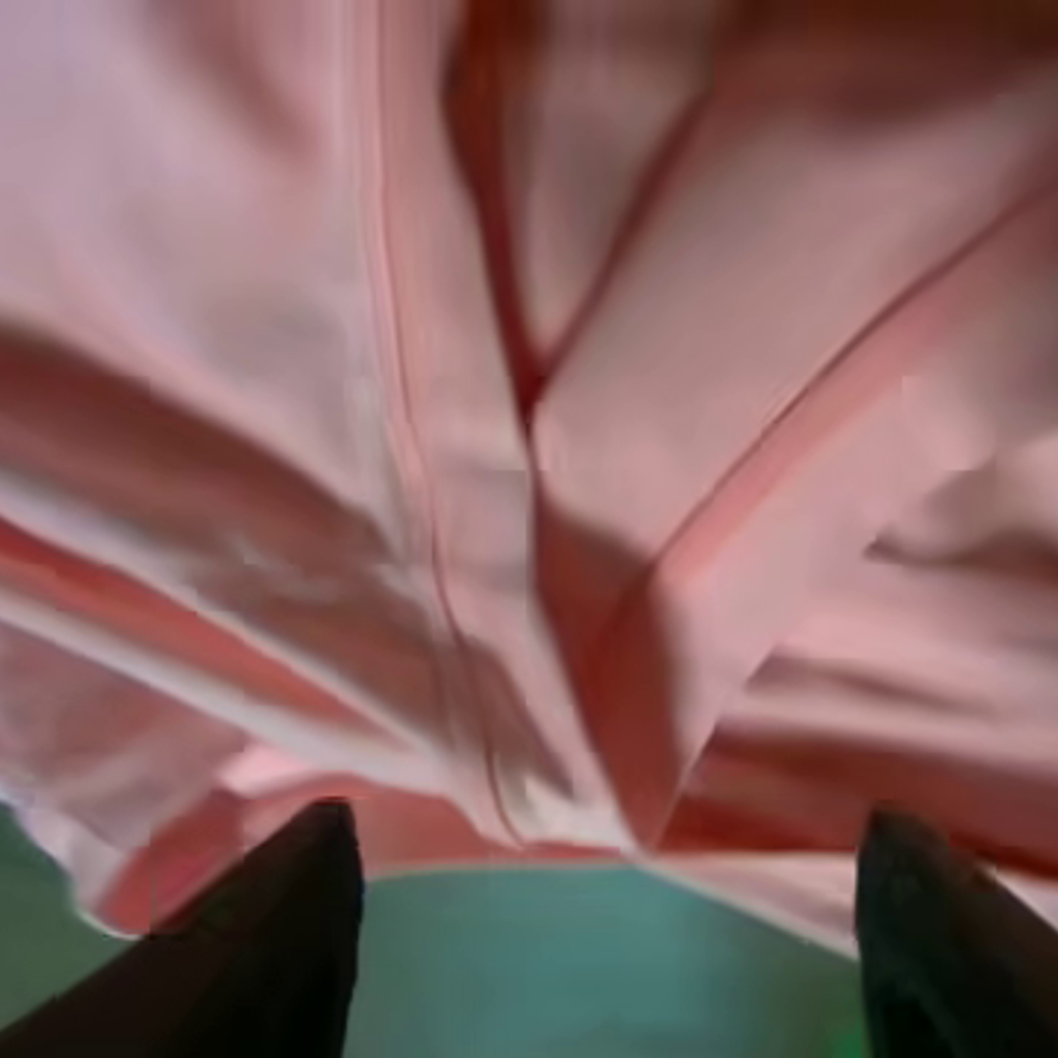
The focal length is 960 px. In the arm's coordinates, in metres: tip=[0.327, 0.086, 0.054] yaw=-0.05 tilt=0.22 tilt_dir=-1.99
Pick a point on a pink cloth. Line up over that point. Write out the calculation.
Pink cloth: pixel (674, 427)
Where the gripper would land: (641, 559)
Error right in the image ≈ 0.004 m
Error up in the image ≈ 0.022 m
Image right, in the arm's axes = (cos(yaw), sin(yaw)) = (cos(-0.05), sin(-0.05)) = (0.999, -0.050)
Image up, in the arm's axes = (-sin(yaw), cos(yaw)) = (0.050, 0.999)
Move = error right × image right + error up × image up = 0.004 × (0.999, -0.050) + 0.022 × (0.050, 0.999) = (0.005, 0.022) m
New position = tip + move = (0.327, 0.086) + (0.005, 0.022) = (0.332, 0.108) m
Distance to move = √(0.005² + 0.022²) = 0.023 m
Lined up before the move (within 0.02 m)? 0.023 ≥ 0.02, so no
